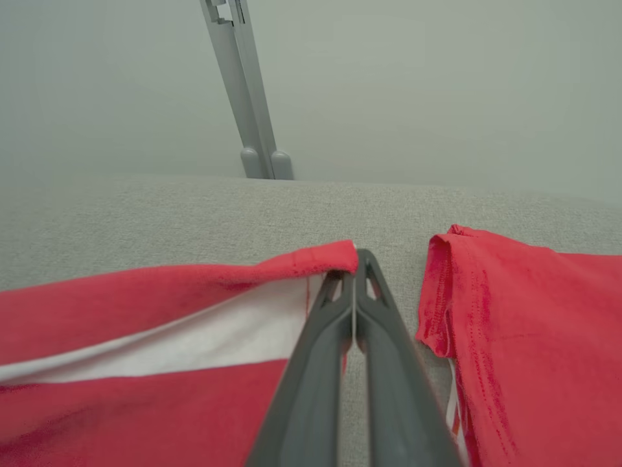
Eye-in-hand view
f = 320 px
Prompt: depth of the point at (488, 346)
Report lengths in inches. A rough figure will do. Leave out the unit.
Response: 7

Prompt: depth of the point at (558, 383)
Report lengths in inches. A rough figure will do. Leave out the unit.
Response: 6

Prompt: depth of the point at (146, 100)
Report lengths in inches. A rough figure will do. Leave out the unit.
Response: 26

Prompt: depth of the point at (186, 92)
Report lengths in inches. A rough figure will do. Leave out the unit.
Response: 25

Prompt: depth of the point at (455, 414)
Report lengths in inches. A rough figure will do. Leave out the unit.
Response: 6

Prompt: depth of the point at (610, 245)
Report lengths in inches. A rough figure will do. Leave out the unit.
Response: 10

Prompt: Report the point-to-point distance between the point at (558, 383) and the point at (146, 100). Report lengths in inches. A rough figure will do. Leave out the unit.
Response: 30

